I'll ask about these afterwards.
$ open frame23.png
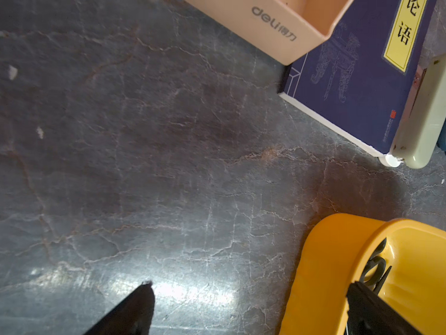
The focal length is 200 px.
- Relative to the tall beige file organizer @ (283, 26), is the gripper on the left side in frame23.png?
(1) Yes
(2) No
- 1
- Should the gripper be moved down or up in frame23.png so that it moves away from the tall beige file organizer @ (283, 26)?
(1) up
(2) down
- 2
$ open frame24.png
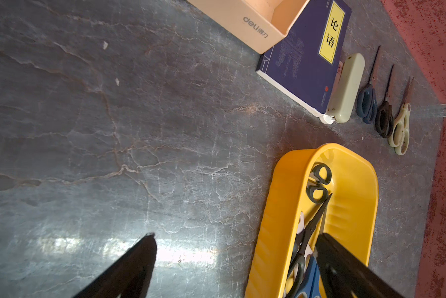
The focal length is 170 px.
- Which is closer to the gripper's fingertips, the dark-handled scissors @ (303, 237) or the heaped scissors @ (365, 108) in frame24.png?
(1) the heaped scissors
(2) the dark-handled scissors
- 2
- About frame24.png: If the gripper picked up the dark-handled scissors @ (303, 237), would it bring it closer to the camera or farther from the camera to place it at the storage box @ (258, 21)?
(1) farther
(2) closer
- 2
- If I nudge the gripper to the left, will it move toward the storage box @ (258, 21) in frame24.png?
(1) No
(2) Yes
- 1
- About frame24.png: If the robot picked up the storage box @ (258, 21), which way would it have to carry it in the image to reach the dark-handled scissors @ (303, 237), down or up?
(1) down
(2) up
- 1
